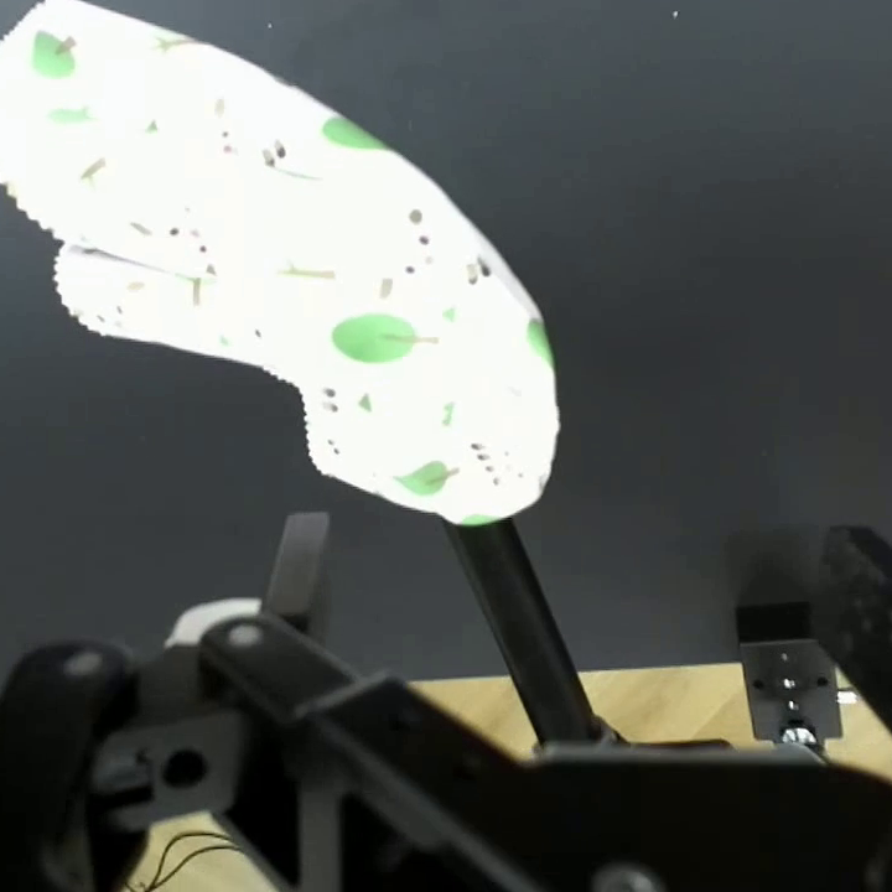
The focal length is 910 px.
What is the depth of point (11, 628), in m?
0.655
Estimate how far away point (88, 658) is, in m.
0.107
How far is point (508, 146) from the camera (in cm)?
43.5
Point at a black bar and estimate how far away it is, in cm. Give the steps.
Pixel: (520, 618)
Edges: (499, 649), (555, 621)
Size in the image = sqrt((555 - 499)^2 + (649 - 621)^2) = 63 px
Physical size ≈ 1.9 cm
Depth = focal length * physical size / size in the image = 910 * 1.9 / 63 = 27.4 cm
